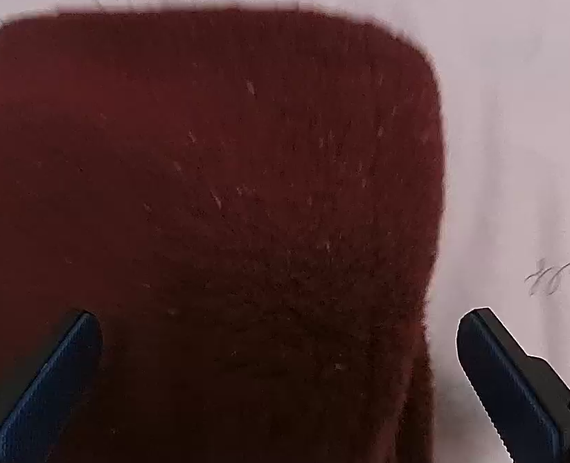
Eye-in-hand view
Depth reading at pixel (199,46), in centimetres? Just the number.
15.5
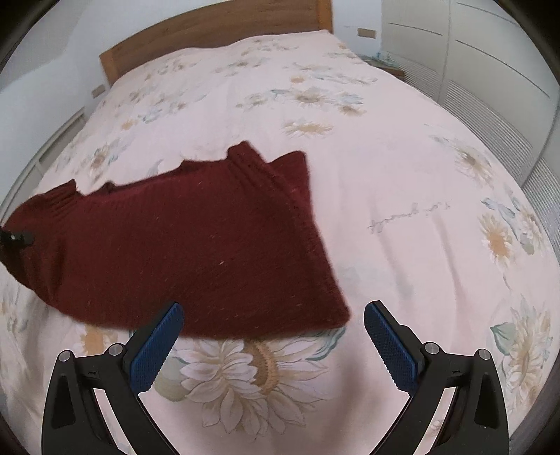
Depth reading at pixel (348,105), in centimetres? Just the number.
38.0
